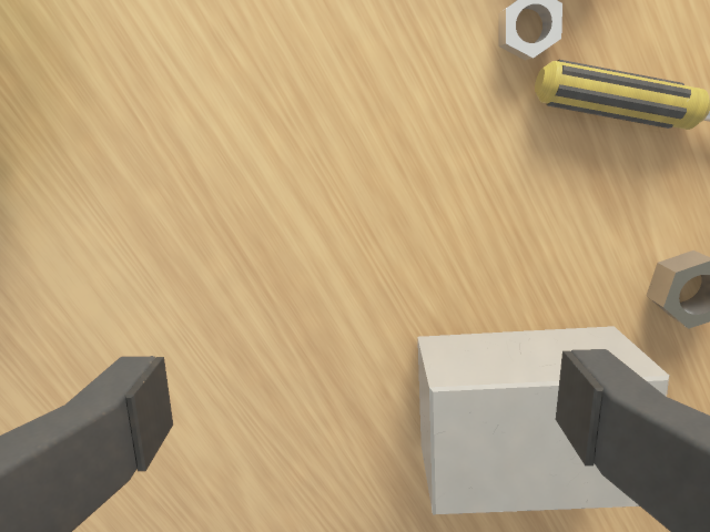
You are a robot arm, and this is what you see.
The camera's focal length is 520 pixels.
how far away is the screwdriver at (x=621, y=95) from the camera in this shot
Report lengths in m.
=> 0.182
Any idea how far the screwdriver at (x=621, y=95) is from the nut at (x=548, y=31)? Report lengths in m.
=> 0.034
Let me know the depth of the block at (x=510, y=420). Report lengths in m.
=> 0.187
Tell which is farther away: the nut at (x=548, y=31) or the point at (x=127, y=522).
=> point at (x=127, y=522)
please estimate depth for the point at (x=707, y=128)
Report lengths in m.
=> 0.199
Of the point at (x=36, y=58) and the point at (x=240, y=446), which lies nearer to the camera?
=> point at (x=36, y=58)
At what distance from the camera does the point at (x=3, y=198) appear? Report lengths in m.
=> 0.212
